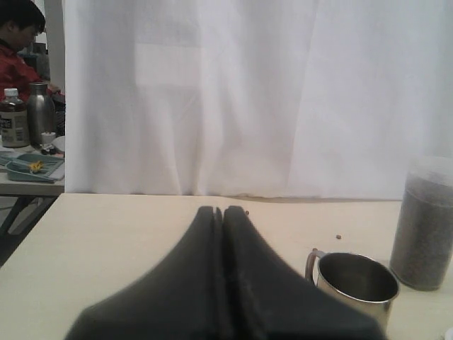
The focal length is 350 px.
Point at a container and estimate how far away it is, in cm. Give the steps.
Pixel: (425, 226)
Endpoints: (414, 289), (438, 172)
Apparent size = sqrt((438 - 414)^2 + (289 - 172)^2) = 119 px
Real size ≈ 16.4 cm
Depth = focal length * real size / apparent size = 350 * 16.4 / 119 = 48.2 cm
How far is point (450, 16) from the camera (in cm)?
65.3
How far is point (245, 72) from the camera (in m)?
0.631
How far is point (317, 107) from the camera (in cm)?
66.5
